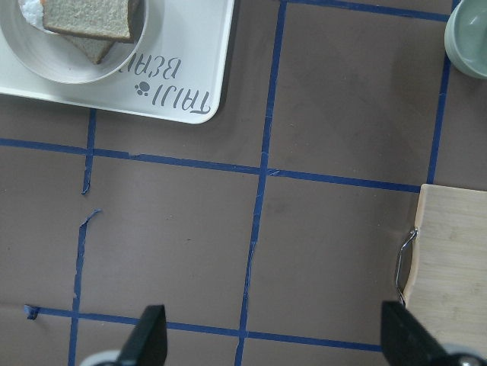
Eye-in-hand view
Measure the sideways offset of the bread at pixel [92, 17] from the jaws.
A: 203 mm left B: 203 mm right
A
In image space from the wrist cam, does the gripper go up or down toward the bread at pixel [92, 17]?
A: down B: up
B
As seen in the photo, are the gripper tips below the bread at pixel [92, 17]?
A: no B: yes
B
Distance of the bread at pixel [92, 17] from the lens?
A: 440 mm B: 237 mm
A
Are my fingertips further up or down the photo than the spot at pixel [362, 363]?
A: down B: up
B
